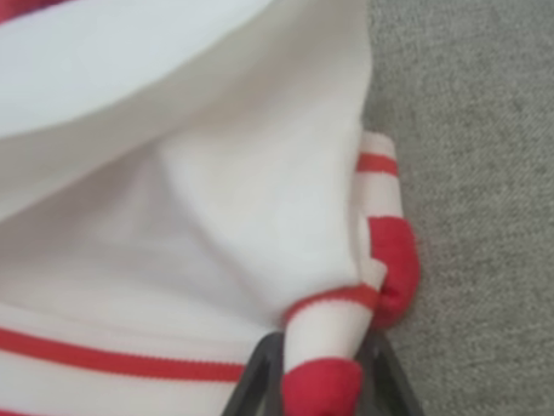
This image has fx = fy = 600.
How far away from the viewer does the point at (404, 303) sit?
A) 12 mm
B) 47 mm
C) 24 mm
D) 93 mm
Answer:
D) 93 mm
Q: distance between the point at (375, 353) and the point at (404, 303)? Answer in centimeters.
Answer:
1.3 cm
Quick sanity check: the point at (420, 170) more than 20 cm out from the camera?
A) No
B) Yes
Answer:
A) No
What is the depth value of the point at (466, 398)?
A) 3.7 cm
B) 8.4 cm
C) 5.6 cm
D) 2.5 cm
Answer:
B) 8.4 cm
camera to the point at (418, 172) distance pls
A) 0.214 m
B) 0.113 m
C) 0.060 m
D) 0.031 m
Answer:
B) 0.113 m
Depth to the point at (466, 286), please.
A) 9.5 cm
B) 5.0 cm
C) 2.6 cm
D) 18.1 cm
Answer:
A) 9.5 cm
